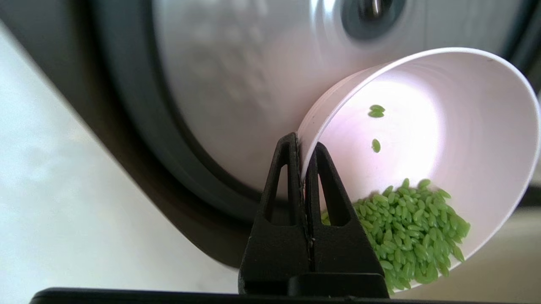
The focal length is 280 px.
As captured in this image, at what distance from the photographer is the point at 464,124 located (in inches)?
6.60

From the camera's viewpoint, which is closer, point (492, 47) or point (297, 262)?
point (297, 262)

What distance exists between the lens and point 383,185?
19.3 centimetres

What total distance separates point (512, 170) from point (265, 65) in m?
0.148

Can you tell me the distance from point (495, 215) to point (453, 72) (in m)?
0.085

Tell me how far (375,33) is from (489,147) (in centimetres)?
9.4

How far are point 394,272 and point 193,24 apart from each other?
0.592 ft

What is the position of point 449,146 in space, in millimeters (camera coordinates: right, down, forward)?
(117, -5, 180)

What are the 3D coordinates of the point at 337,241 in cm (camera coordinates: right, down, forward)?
(2.0, 2.5, 8.1)

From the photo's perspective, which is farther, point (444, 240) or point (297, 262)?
point (444, 240)

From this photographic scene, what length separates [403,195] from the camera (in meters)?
0.187

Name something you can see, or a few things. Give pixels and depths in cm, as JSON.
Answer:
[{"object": "pink bowl", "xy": [486, 139], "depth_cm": 15.9}, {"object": "lid", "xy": [236, 85], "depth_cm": 15.8}]

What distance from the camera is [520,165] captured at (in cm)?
14.6

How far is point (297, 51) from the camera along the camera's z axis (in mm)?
157

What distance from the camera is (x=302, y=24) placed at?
0.151 m

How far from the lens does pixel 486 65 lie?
0.434 ft

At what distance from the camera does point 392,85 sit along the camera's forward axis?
0.556ft

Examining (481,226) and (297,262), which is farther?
(481,226)
